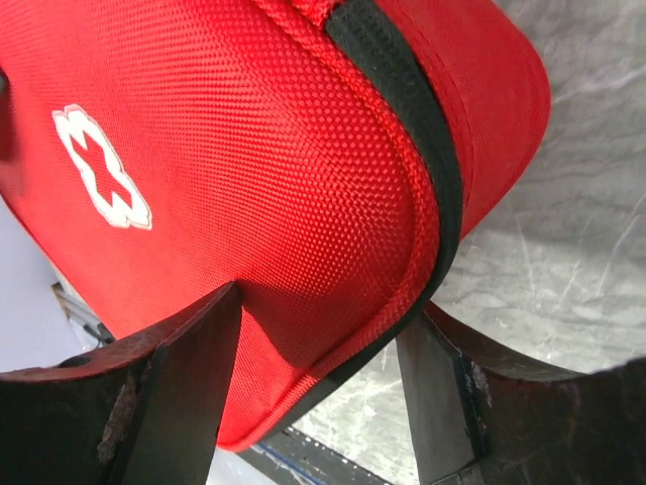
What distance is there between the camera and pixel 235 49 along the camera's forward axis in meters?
0.09

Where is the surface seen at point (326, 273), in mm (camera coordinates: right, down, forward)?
(-1, 9, 105)

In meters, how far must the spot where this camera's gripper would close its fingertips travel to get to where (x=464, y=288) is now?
0.08

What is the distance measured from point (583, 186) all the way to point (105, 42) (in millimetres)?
164

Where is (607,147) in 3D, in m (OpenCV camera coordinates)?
(0.092, -0.031, 0.131)

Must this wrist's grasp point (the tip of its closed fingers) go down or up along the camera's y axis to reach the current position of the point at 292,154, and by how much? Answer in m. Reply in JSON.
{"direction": "up", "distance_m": 0.039}

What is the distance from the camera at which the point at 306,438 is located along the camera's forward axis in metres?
0.36

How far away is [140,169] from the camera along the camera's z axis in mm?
145

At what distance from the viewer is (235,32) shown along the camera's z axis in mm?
88

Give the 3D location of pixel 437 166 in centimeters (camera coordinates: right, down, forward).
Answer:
(2.2, -1.5, 8.1)

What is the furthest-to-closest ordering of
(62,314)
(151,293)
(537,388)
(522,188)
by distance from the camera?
1. (62,314)
2. (151,293)
3. (522,188)
4. (537,388)

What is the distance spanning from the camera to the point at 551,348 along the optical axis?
0.572 ft

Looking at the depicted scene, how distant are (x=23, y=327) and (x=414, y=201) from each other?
0.88m

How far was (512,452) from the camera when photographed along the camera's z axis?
0.06 m

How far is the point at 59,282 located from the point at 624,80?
0.89m

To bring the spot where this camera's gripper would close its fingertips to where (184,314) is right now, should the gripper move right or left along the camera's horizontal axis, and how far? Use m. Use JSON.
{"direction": "left", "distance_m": 0.034}

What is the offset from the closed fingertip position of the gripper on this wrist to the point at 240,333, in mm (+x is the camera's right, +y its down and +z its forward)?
(-29, 17, 1)

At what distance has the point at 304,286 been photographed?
0.11 m

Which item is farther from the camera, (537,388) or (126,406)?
(126,406)

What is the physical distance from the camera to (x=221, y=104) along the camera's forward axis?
101mm

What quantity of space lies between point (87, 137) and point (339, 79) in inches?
5.17

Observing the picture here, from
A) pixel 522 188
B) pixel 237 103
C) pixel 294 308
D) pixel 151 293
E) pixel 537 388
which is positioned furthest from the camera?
pixel 151 293

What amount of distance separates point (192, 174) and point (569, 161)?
12.9 centimetres

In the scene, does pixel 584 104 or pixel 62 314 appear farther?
pixel 62 314

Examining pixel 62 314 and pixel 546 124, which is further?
pixel 62 314

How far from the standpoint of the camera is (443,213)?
8.5 cm

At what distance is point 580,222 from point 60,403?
162 mm
